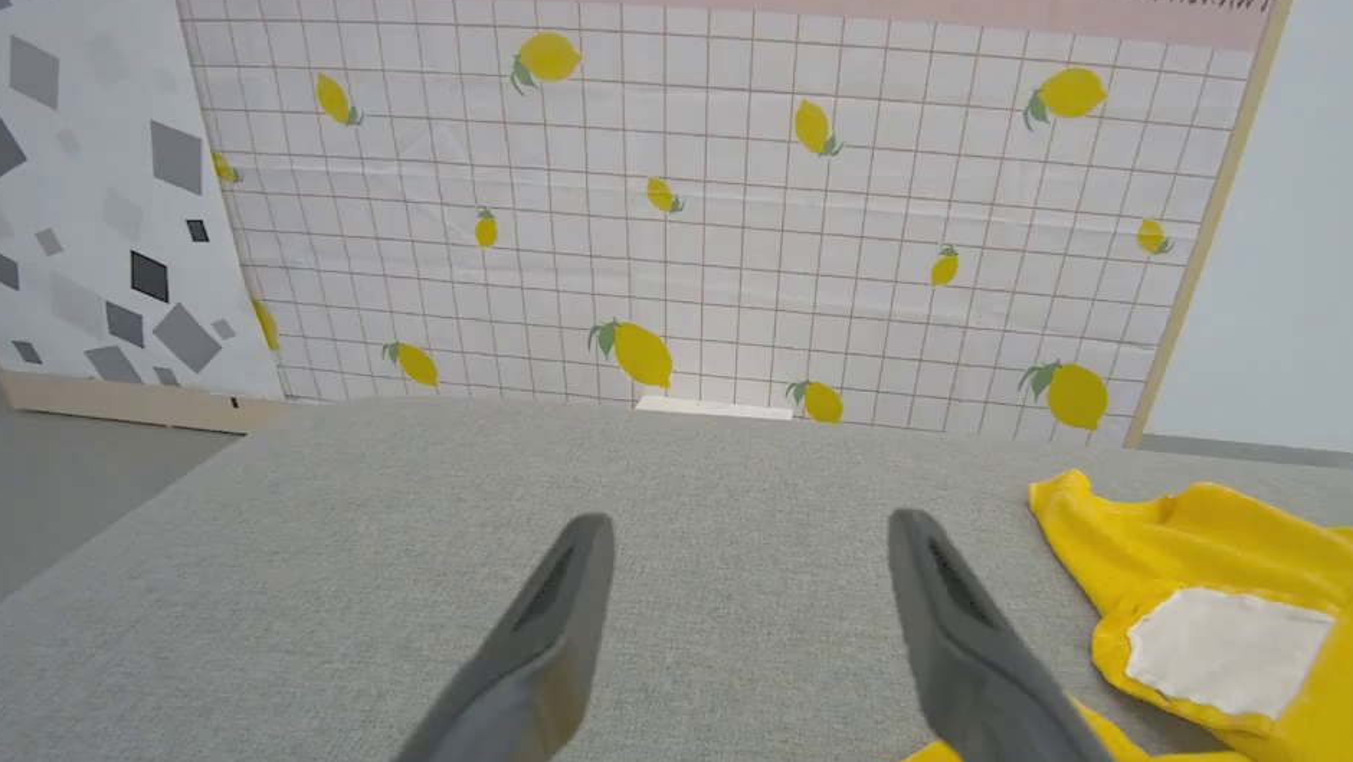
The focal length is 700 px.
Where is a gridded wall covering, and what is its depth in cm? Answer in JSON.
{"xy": [860, 209], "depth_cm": 84.2}
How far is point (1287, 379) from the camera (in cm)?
106.4
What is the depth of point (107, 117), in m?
0.876
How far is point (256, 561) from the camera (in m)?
0.312
